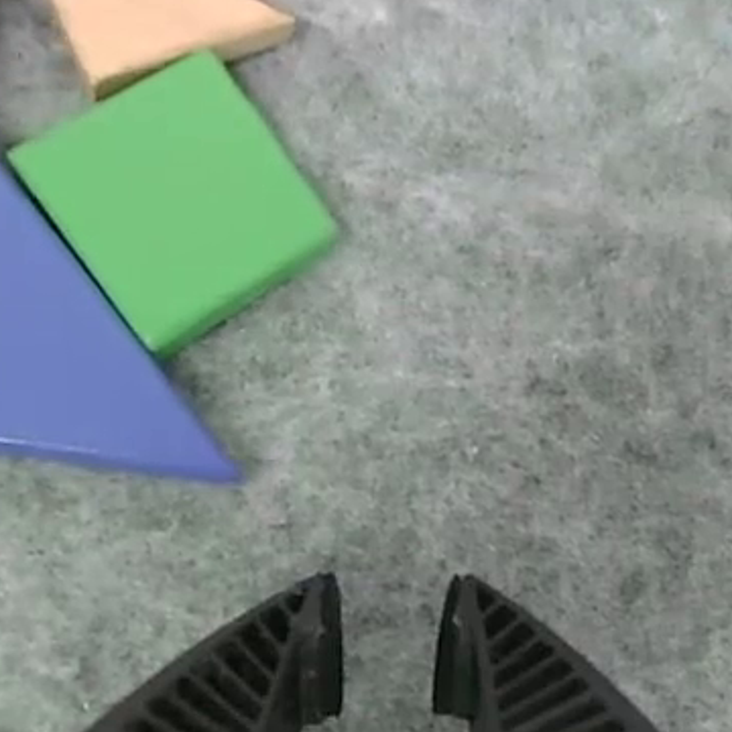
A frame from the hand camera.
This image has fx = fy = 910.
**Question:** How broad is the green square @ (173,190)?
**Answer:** 0.035 meters

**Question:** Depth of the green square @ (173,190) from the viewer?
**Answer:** 0.138 meters

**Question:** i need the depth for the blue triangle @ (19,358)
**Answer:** 0.128 meters

